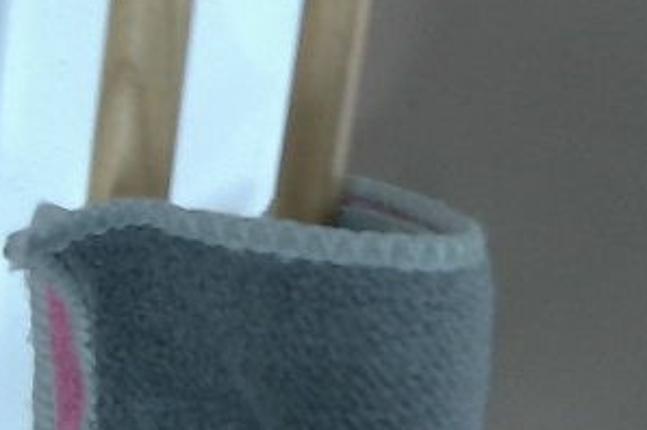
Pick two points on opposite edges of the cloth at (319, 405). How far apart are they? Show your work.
True size ≈ 6.5 cm
Endpoints: (35, 405), (483, 405)
Apparent size = 483 − 35 = 448 px
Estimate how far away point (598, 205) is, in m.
0.322
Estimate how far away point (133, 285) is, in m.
0.136
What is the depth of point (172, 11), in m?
0.142
